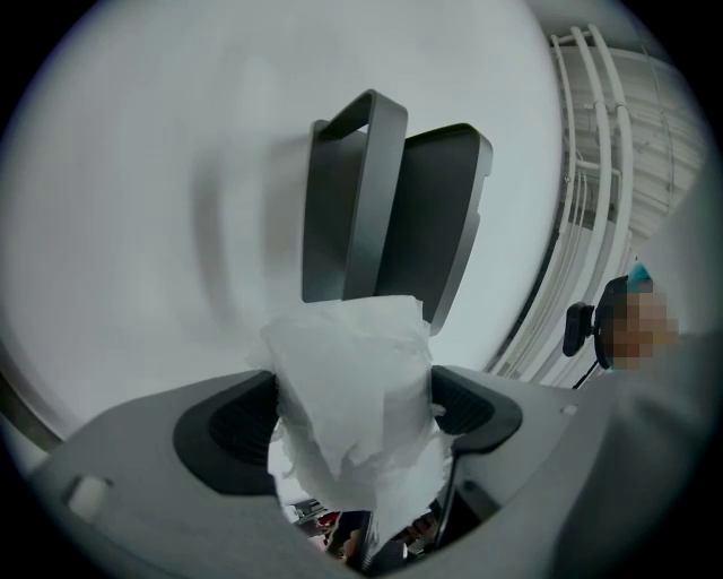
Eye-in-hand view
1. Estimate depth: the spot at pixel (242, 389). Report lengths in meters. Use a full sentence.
The depth of the spot at pixel (242, 389) is 0.066 m.
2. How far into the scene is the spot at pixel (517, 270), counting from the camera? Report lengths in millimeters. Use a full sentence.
In camera coordinates, the spot at pixel (517, 270) has a depth of 568 mm.
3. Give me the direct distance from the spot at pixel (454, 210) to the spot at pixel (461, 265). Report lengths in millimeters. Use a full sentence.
The direct distance between the spot at pixel (454, 210) and the spot at pixel (461, 265) works out to 40 mm.
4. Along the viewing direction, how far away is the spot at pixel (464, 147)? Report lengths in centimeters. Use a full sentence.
Looking through the camera, the spot at pixel (464, 147) is about 8.9 cm away.
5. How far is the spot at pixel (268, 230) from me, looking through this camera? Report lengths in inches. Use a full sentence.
The depth of the spot at pixel (268, 230) is 5.2 in.
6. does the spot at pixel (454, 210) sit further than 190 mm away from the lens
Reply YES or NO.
NO
